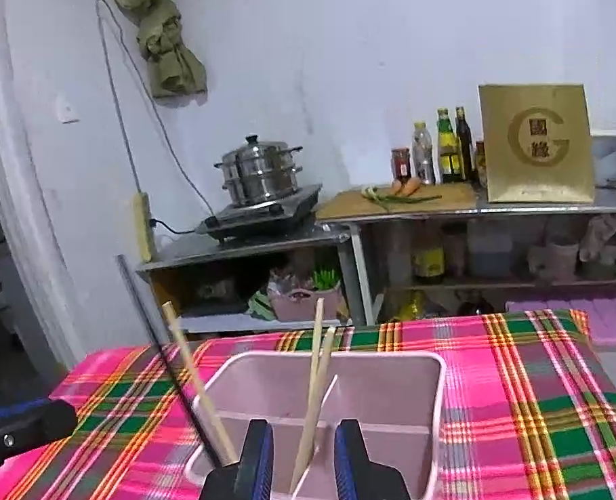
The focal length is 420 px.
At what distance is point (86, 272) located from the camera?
114.8 cm

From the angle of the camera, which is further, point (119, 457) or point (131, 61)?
point (131, 61)

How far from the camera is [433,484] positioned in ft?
0.565

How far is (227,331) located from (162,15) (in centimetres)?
128.0

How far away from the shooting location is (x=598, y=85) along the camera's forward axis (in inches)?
44.85

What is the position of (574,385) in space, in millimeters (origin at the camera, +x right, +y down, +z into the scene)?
(274, 125, 346)

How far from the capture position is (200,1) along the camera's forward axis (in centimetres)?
146.1

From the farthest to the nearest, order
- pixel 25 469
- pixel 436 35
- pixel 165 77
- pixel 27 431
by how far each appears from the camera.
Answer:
pixel 165 77
pixel 436 35
pixel 25 469
pixel 27 431

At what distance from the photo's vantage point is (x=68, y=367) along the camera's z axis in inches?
47.07

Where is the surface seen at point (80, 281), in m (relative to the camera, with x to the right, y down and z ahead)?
(-0.686, 0.070, 1.128)

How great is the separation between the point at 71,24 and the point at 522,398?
5.058 ft

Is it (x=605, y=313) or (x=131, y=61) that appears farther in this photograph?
(x=131, y=61)

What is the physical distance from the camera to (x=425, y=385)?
23.5cm

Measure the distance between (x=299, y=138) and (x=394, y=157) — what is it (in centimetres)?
36.1

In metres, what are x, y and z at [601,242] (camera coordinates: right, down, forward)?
(0.980, -0.073, 1.154)

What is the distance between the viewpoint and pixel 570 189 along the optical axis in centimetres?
92.1

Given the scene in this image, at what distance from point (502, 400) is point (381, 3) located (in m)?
1.406

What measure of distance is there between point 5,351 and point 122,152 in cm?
236.4

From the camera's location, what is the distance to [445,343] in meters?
0.485

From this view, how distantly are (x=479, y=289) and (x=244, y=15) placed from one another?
1362 millimetres

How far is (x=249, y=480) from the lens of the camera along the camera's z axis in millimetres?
84

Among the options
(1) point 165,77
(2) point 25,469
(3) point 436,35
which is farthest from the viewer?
(1) point 165,77

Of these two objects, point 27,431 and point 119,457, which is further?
point 119,457
